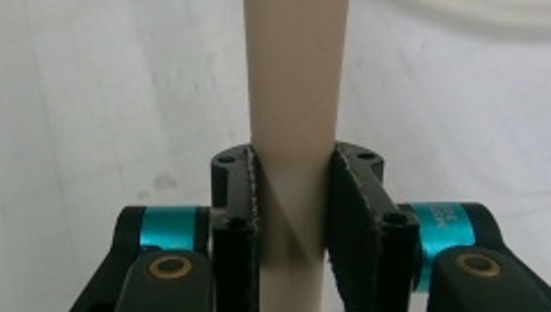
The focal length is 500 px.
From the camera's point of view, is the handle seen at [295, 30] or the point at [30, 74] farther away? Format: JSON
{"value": "point at [30, 74]"}
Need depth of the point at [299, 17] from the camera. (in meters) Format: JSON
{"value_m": 0.074}
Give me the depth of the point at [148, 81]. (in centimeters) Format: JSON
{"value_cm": 21.3}
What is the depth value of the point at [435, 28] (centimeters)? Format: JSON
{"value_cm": 22.7}
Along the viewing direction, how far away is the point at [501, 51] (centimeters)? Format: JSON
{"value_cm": 22.4}
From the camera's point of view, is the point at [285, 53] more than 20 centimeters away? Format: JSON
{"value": false}
